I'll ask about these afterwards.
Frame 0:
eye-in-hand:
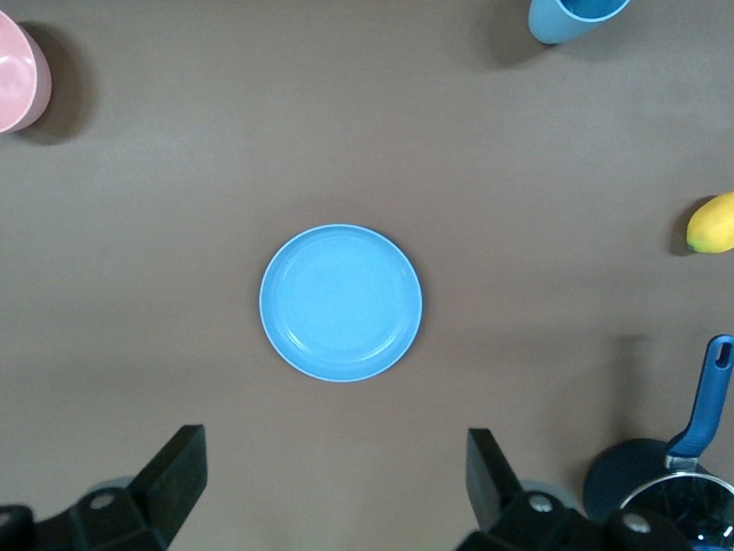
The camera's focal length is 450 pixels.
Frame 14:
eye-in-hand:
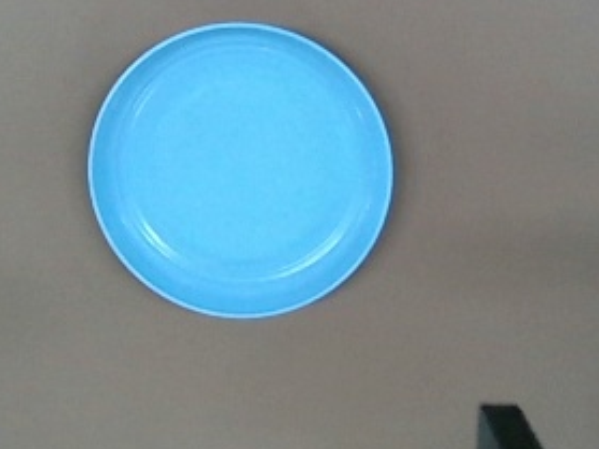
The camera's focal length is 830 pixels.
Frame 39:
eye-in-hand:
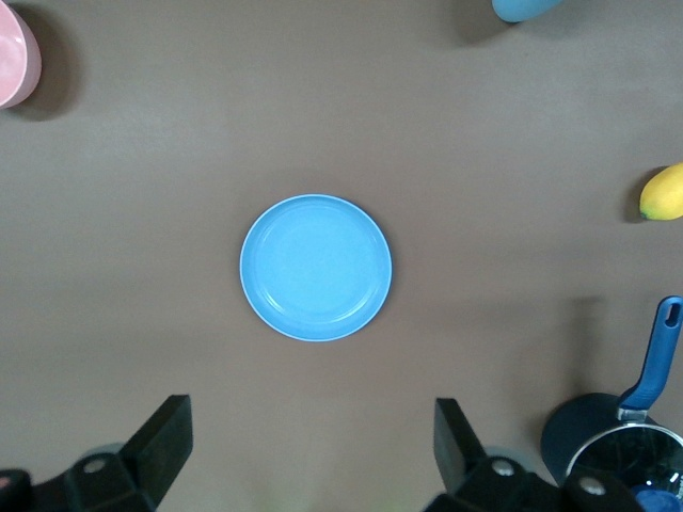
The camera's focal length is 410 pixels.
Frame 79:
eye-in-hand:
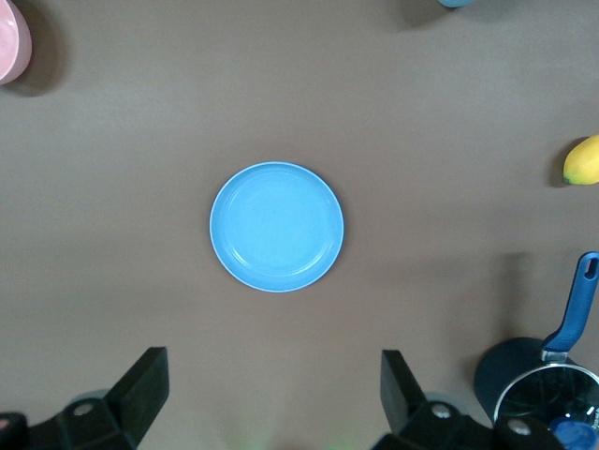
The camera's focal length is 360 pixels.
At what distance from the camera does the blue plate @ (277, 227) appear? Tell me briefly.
I'd estimate 55.7 centimeters.

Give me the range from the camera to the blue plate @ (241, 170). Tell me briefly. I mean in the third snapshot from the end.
56.2 centimeters or so.

